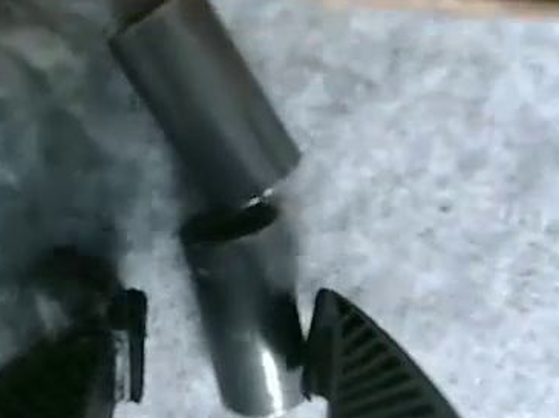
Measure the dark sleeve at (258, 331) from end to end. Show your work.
True size ≈ 3.8 cm
Opposite edges: (230, 213), (279, 416)
Size in pixels = √((279 - 230)² + (416 - 213)²) = 209 px
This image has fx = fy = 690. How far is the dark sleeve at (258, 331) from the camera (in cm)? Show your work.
Depth = focal length × true size / size in pixels = 690 × 3.8 / 209 = 12.5 cm
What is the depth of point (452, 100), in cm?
12.5
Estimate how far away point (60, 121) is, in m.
0.122
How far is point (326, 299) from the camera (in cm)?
12.4
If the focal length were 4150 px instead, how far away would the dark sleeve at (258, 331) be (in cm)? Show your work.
Depth = focal length × true size / size in pixels = 4150 × 3.8 / 209 = 75.5 cm
